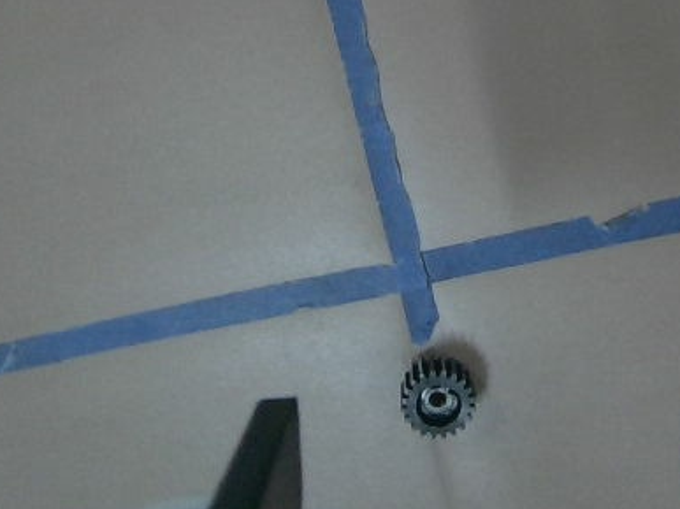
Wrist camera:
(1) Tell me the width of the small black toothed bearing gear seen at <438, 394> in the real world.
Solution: The breadth of the small black toothed bearing gear seen at <438, 394> is about 0.9 inches.
